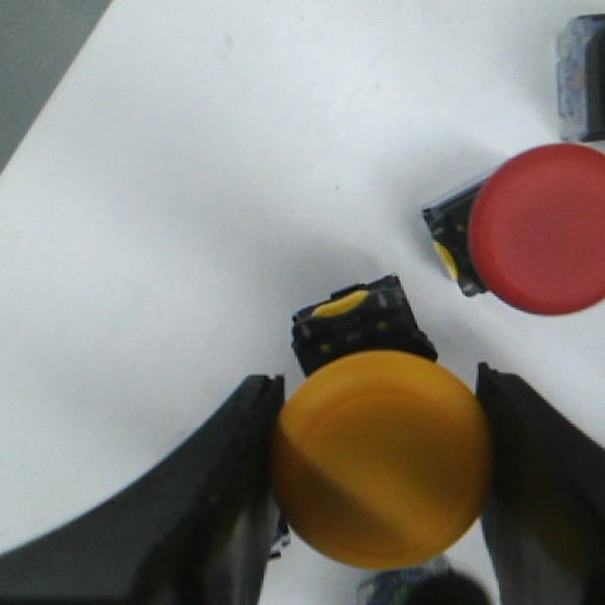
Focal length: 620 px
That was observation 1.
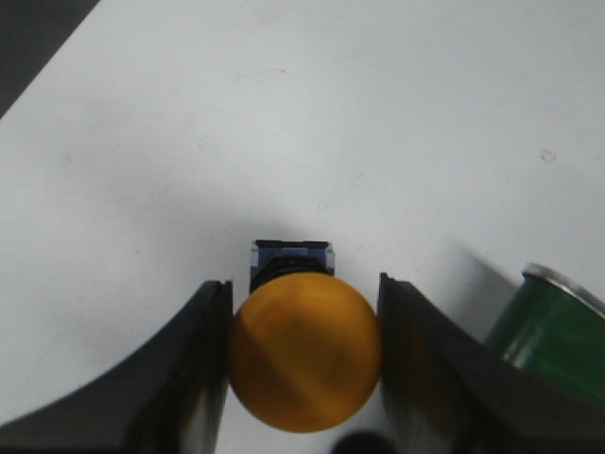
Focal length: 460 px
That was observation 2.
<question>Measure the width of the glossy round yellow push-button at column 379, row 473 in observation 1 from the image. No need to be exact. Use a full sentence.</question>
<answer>Width-wise, the glossy round yellow push-button at column 379, row 473 in observation 1 comes in at 38 millimetres.</answer>
